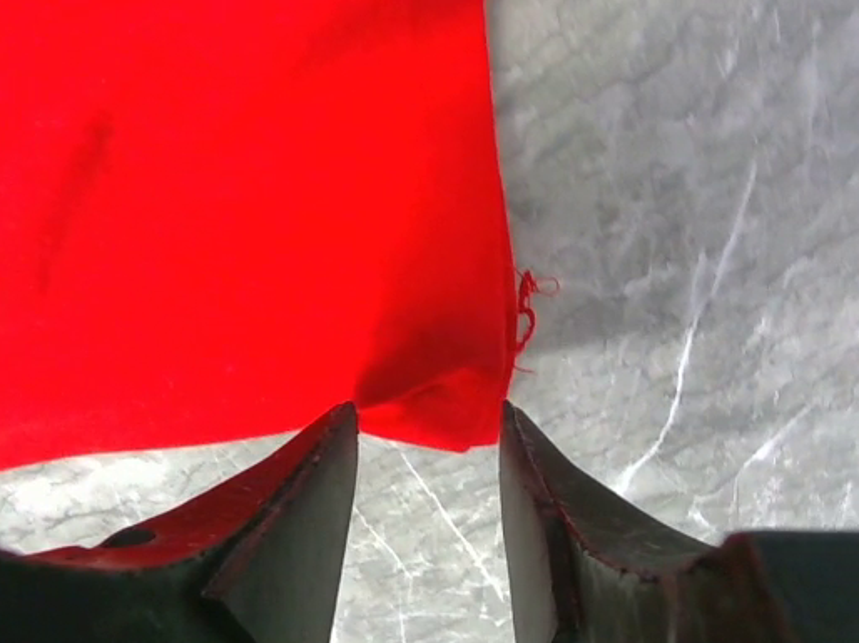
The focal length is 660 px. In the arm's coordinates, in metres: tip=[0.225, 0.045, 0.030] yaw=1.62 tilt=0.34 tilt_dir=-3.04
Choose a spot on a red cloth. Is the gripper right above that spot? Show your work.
Red cloth: at (204, 214)
Where the gripper would land: (429, 378)
Gap right in the image ≈ -0.050 m
Gap up in the image ≈ 0.043 m
Image right, in the arm's axes = (cos(yaw), sin(yaw)) = (cos(1.62), sin(1.62)) = (-0.049, 0.999)
Image up, in the arm's axes = (-sin(yaw), cos(yaw)) = (-0.999, -0.049)
Move = gap right × image right + gap up × image up = -0.050 × (-0.049, 0.999) + 0.043 × (-0.999, -0.049) = (-0.041, -0.052) m
Goal = tip + move = (0.225, 0.045) + (-0.041, -0.052) = (0.184, -0.007) m
Length of the move = √((-0.041)² + (-0.052)²) = 0.066 m
Lined up (within 0.02 m)? 0.066 ≥ 0.02, so no
